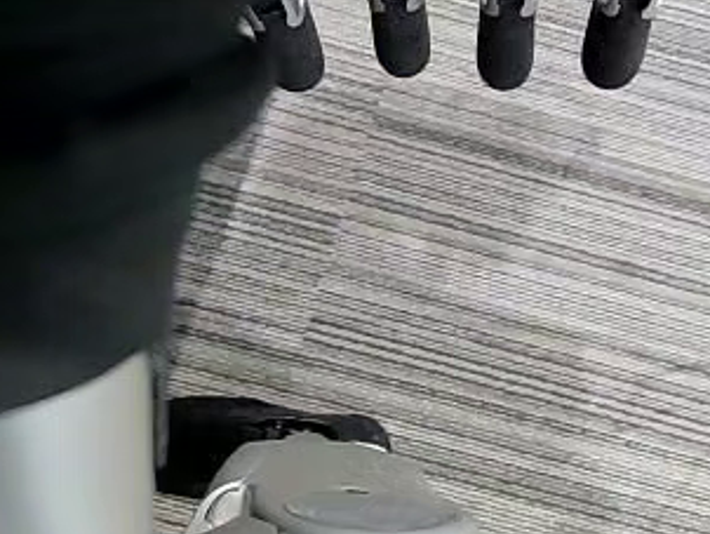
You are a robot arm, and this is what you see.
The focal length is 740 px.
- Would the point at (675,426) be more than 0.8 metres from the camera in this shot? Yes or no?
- No
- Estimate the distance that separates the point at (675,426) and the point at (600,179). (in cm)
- Approximately 19.7 centimetres.
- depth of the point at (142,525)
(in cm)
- Somewhere near 9.4 centimetres.
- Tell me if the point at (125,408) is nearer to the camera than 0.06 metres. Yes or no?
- No
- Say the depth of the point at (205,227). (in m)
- Approximately 0.594 metres.
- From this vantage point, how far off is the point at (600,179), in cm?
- It's 57.9 centimetres away.
